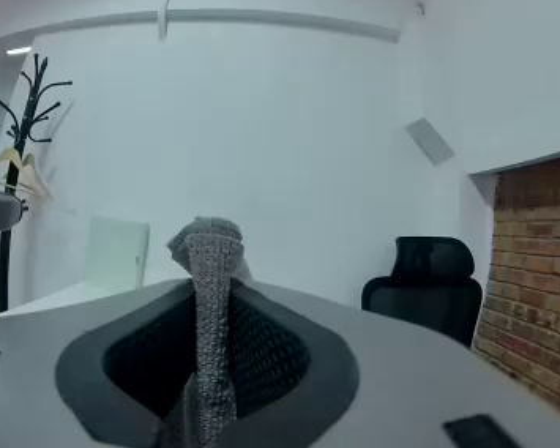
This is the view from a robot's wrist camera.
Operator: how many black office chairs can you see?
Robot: There is one black office chair.
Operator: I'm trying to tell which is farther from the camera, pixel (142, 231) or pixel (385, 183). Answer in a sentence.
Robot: The more distant is pixel (385, 183).
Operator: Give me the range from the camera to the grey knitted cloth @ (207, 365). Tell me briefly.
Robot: Somewhere near 3.9in.
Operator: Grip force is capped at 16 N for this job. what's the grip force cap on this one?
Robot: The grip force cap is 16 N.
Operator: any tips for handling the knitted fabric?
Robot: It's soft and floppy, so move it slowly and keep the loose ends from snagging on the table edge.
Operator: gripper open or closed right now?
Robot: It's closed, with the grey cloth pinched between the fingers.
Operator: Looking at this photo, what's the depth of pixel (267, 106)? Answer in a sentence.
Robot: Pixel (267, 106) sits about 38.8in away.
